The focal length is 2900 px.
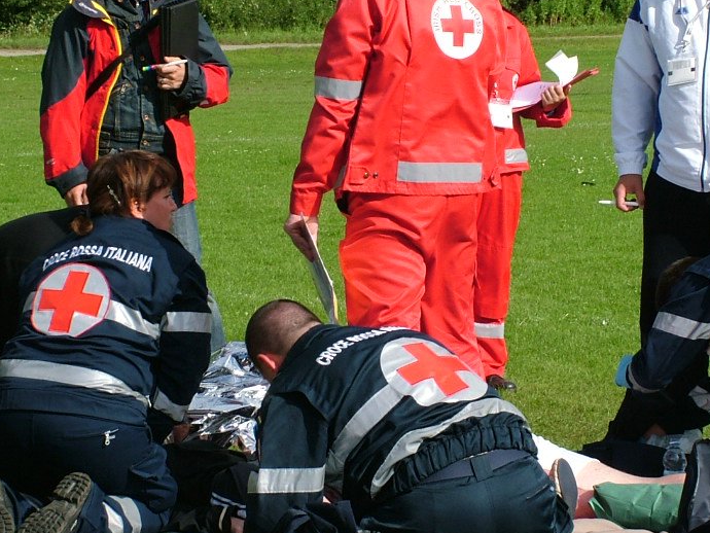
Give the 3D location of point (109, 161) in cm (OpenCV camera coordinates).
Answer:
(-95, -41, 1124)

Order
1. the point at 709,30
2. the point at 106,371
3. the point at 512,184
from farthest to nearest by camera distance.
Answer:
1. the point at 512,184
2. the point at 709,30
3. the point at 106,371

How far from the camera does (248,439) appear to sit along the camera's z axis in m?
12.5

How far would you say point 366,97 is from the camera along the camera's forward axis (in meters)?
11.5

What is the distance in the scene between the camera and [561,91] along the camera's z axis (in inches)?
600

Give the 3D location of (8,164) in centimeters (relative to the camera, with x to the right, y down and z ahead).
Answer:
(-384, -114, 3224)

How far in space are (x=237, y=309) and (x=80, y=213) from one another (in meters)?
6.82

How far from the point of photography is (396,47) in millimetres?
11429

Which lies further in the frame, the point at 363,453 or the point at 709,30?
the point at 709,30

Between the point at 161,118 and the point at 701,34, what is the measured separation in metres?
2.90

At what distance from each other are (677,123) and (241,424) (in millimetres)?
2327

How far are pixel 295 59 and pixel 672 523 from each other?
59649 millimetres

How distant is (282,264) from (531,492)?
1303 centimetres

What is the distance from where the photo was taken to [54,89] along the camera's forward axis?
13797 millimetres

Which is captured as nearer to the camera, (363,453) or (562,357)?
(363,453)

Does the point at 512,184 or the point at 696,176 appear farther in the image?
the point at 512,184

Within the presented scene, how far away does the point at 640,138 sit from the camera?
13.7 m

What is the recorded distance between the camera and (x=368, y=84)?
1155 cm

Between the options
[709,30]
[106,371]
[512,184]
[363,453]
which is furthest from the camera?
[512,184]

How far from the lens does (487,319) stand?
14966mm

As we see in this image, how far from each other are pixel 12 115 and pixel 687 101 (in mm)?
31932

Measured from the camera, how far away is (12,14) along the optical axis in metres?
78.3

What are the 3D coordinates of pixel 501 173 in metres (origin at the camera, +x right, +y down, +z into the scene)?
(0.74, -0.47, 14.70)
